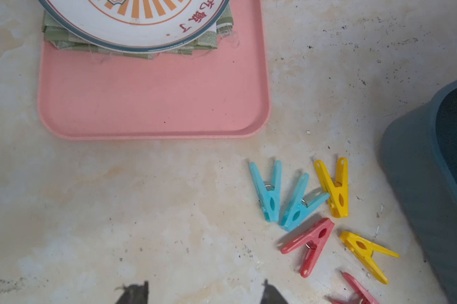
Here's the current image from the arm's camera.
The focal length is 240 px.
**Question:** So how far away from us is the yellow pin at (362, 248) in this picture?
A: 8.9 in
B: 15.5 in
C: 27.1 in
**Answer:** A

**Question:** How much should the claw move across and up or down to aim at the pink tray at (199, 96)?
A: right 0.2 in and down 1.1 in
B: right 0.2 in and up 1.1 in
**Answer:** B

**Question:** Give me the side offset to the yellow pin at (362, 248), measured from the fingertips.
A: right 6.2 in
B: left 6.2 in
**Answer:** A

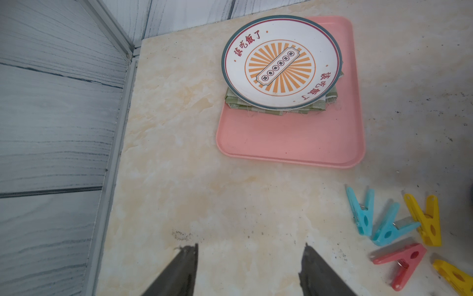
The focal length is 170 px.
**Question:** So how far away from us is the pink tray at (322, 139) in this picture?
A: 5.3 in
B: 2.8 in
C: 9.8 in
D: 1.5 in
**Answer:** C

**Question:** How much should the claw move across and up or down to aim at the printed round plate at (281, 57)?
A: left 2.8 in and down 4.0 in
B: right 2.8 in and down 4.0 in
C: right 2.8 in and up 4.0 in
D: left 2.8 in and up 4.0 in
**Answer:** C

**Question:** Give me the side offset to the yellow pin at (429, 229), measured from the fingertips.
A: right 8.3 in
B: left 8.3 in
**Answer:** A

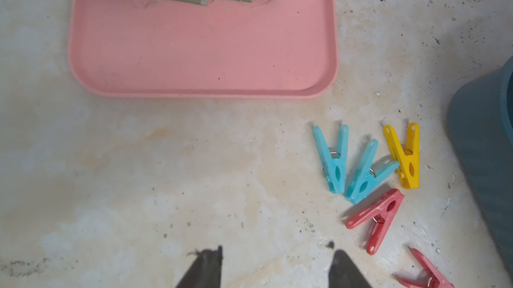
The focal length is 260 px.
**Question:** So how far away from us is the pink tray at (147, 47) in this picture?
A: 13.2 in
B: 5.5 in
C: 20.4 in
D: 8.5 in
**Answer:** D

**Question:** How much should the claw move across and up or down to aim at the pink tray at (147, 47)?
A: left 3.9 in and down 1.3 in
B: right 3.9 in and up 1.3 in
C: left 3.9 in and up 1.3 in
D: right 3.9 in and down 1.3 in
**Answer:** C

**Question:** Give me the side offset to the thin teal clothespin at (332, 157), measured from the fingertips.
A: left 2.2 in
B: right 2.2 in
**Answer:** B

